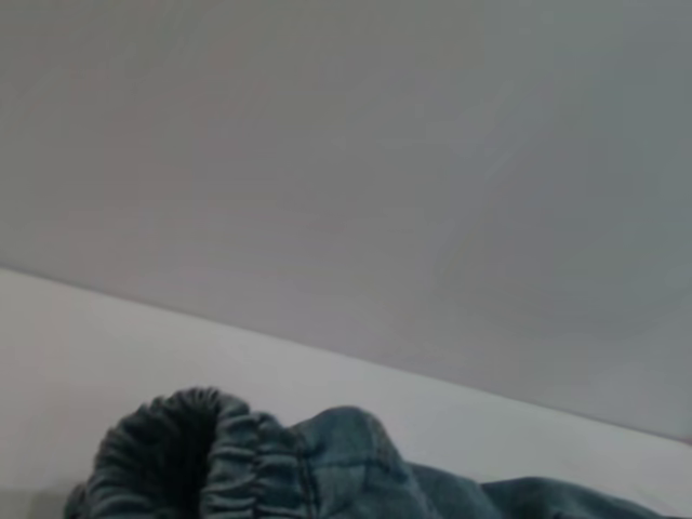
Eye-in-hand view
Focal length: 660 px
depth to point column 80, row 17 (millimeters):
352
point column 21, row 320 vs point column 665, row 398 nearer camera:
point column 21, row 320
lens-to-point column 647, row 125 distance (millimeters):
516
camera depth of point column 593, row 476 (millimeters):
561
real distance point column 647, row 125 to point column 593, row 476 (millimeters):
291
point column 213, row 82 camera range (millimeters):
392
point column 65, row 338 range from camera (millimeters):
361
